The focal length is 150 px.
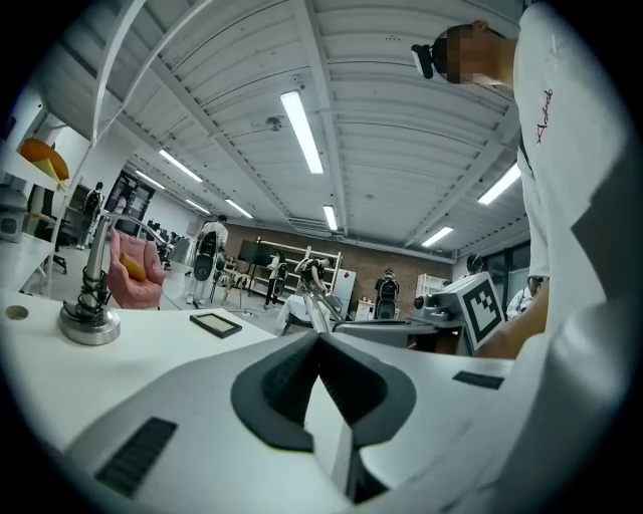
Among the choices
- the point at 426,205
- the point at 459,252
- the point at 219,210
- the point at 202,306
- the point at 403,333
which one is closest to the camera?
the point at 403,333

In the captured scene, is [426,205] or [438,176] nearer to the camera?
[438,176]

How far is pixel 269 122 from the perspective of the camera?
132.0cm

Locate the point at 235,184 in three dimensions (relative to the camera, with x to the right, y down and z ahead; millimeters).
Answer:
(-2255, -1918, 3558)

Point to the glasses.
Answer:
[312,293]

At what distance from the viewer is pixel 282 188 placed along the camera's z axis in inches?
133.23

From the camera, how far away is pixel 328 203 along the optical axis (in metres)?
3.59

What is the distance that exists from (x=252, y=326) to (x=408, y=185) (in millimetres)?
2879

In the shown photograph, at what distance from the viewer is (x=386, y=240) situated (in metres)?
4.40

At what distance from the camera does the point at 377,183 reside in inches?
96.61

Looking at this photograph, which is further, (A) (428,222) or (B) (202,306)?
(A) (428,222)

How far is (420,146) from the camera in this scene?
147.8cm

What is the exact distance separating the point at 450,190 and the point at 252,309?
4.39 metres

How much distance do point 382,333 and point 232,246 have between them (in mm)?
5625

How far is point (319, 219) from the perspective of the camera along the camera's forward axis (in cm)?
457.0

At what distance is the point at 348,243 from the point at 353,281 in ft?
3.81

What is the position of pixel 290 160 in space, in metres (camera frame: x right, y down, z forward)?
(-0.508, -1.696, 2.411)

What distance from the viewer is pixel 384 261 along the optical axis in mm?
4367
